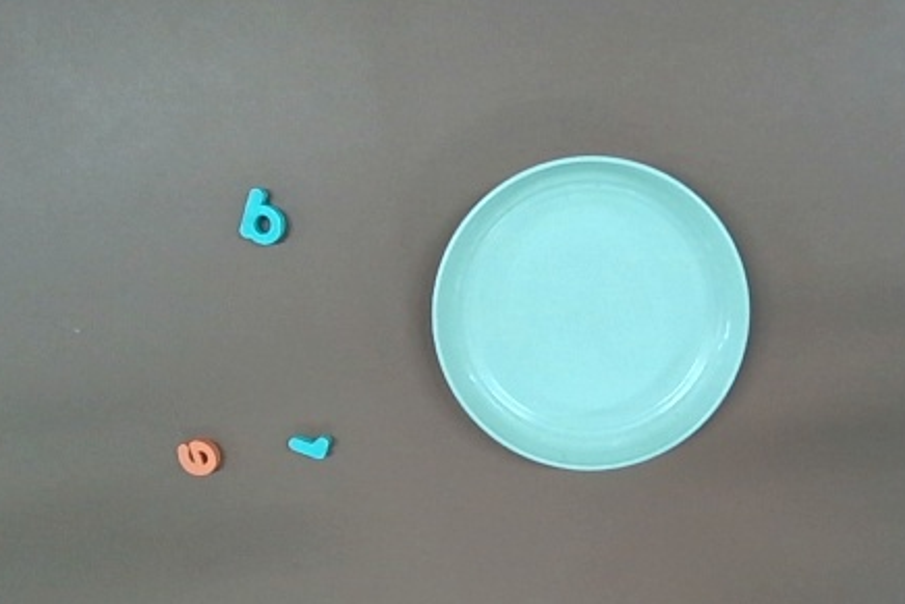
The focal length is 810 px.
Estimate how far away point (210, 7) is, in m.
0.468
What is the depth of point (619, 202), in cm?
50.0
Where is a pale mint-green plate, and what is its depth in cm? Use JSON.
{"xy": [590, 314], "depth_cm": 52.4}
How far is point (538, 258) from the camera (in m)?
0.512
